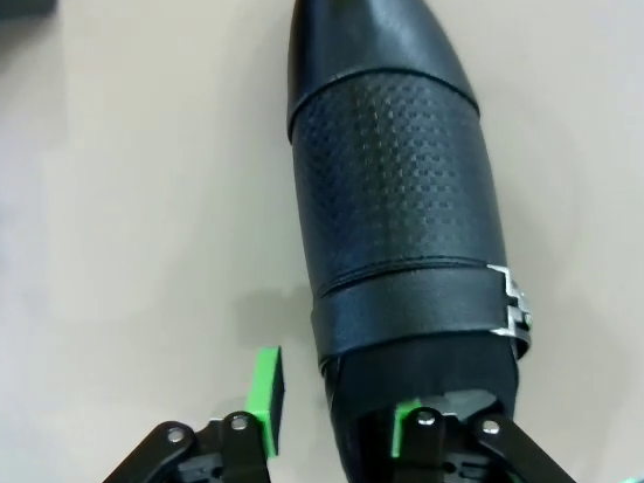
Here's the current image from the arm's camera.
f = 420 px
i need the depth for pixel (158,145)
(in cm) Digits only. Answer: 20
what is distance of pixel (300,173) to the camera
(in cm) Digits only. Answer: 16
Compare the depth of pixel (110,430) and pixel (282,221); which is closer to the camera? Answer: pixel (282,221)
